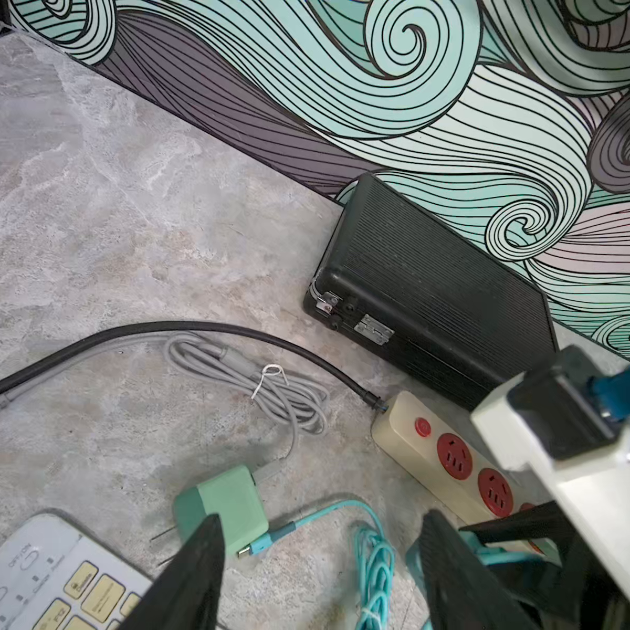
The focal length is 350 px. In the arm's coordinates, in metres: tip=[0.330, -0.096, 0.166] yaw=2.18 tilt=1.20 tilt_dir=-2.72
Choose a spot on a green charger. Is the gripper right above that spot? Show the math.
Green charger: pixel (227, 495)
Going straight down, the gripper lands at: (206, 581)
Gap right in the image ≈ -0.002 m
Gap up in the image ≈ 0.038 m
Image right, in the arm's axes = (cos(yaw), sin(yaw)) = (cos(2.18), sin(2.18)) = (-0.572, 0.820)
Image up, in the arm's axes = (-sin(yaw), cos(yaw)) = (-0.820, -0.572)
Move = gap right * image right + gap up * image up = -0.002 * (-0.572, 0.820) + 0.038 * (-0.820, -0.572) = (-0.030, -0.023) m
Target = tip + move = (0.330, -0.096) + (-0.030, -0.023) = (0.300, -0.119) m
Length of the move = sqrt((-0.030)^2 + (-0.023)^2) = 0.038 m
Lined up (within 0.02 m)? 0.038 >= 0.02, so no
